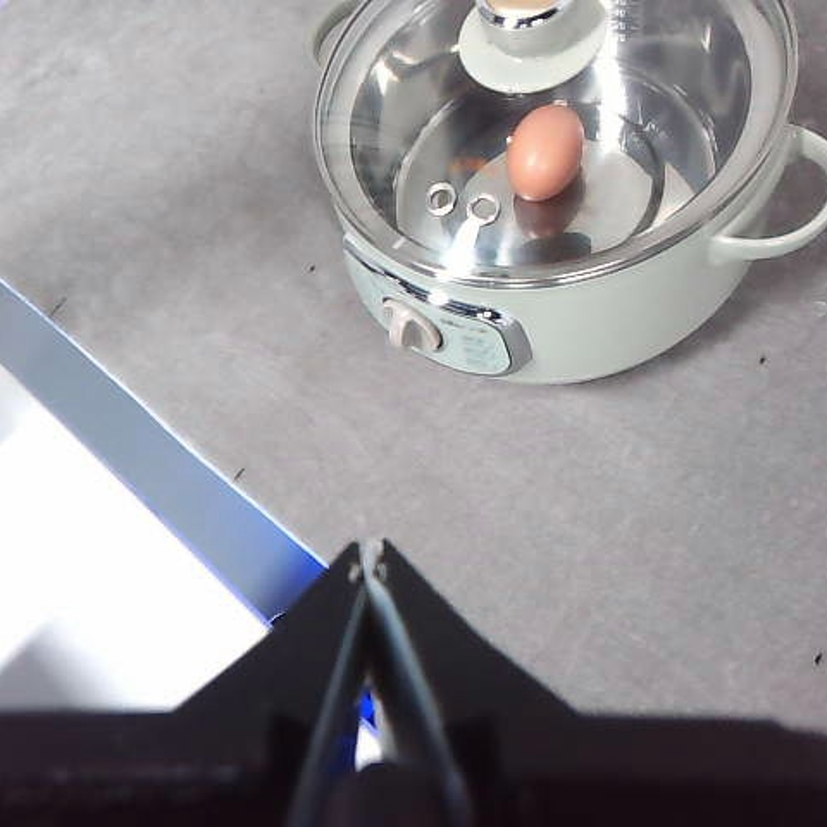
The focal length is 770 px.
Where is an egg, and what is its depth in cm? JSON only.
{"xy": [547, 154], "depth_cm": 44.0}
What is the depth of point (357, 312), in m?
0.541
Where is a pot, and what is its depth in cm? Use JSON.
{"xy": [615, 328], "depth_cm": 39.6}
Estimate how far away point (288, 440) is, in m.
0.519
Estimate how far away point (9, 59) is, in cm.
74.2
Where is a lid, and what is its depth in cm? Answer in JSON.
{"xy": [667, 140], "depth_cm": 46.3}
